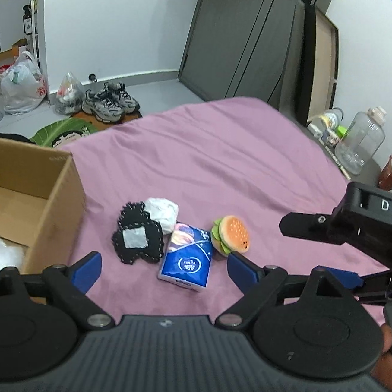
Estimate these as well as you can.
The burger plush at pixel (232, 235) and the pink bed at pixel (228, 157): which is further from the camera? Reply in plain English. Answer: Between the burger plush at pixel (232, 235) and the pink bed at pixel (228, 157), the more distant from the lens is the pink bed.
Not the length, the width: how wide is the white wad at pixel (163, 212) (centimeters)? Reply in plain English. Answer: A grasp on the white wad at pixel (163, 212) requires a jaw opening of about 4.2 cm.
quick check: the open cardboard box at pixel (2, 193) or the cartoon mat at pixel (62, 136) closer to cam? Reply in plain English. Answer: Of the cartoon mat at pixel (62, 136) and the open cardboard box at pixel (2, 193), the one nearer the lens is the open cardboard box.
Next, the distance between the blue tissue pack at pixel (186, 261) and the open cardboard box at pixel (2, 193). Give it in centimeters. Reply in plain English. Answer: The actual distance between the blue tissue pack at pixel (186, 261) and the open cardboard box at pixel (2, 193) is close to 26.0 cm.
